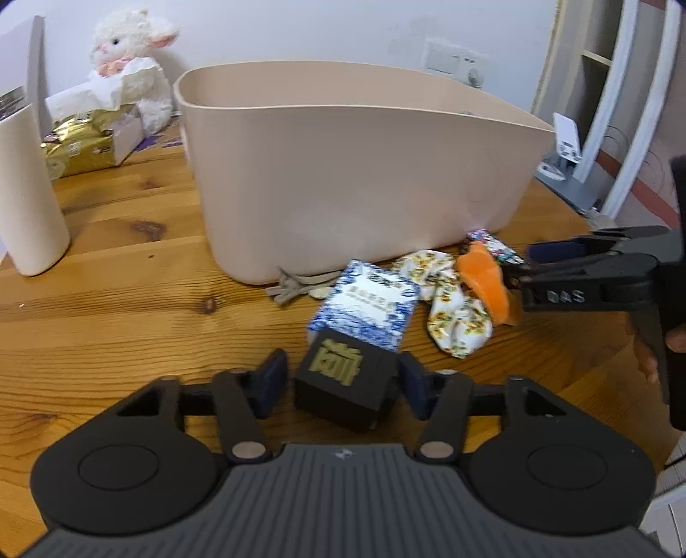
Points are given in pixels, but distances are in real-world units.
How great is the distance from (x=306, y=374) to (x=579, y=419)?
4.01 inches

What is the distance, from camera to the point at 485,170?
0.634ft

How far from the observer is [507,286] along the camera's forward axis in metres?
0.20

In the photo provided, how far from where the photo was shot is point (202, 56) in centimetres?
43.2

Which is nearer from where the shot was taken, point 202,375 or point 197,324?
point 202,375

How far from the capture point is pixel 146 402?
79mm

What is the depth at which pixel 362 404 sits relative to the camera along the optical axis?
11.9cm

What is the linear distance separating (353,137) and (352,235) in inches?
2.56

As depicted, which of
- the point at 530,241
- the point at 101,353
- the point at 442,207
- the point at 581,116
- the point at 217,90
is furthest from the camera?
the point at 581,116

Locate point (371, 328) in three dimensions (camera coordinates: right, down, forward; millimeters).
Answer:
(14, 25, 162)

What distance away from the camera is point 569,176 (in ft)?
2.03

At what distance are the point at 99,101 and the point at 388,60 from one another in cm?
53.6

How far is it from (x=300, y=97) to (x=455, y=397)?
1.041 feet

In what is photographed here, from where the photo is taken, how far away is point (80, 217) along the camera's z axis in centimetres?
23.8

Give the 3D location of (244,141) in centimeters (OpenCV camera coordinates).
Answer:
(-4.2, -5.8, 12.2)

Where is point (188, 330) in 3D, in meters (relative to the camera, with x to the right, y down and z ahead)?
(-0.091, 0.030, 0.172)

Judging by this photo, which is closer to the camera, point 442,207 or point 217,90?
point 442,207

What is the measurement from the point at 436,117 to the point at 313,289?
12.4 cm

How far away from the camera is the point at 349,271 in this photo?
18.9cm

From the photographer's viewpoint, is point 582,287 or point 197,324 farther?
point 197,324

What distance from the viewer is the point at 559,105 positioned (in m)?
0.69

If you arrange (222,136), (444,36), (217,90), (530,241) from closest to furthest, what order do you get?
(222,136) < (217,90) < (530,241) < (444,36)

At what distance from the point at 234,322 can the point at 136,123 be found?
382mm
